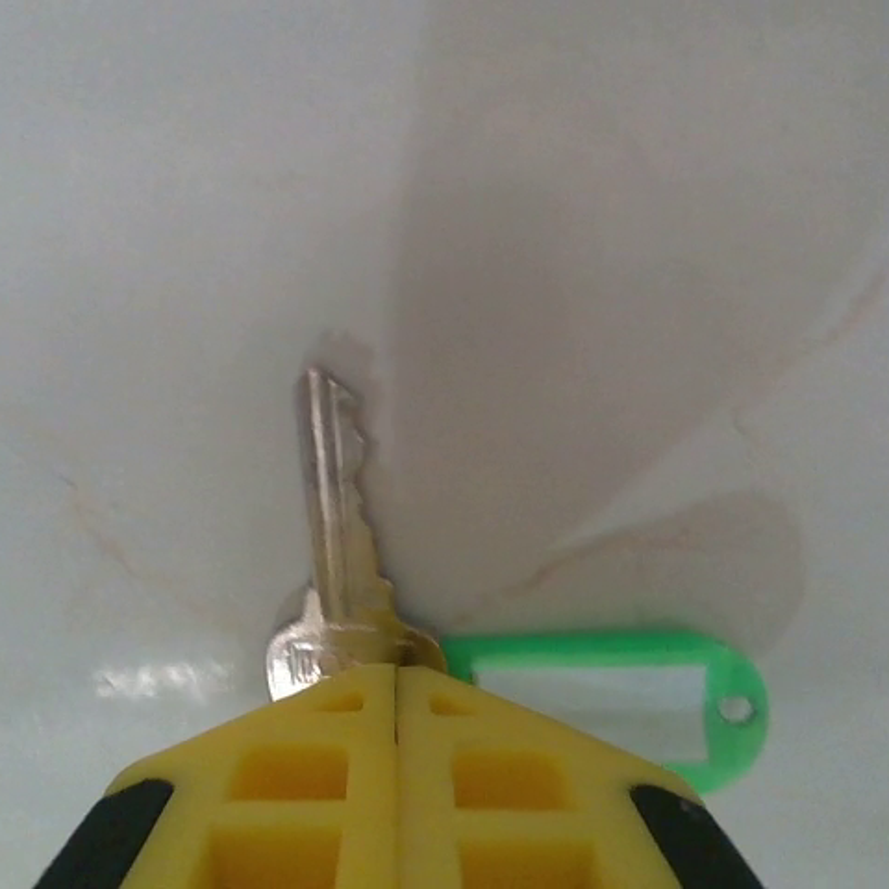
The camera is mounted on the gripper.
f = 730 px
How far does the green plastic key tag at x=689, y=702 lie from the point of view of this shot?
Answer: 9.7 cm.
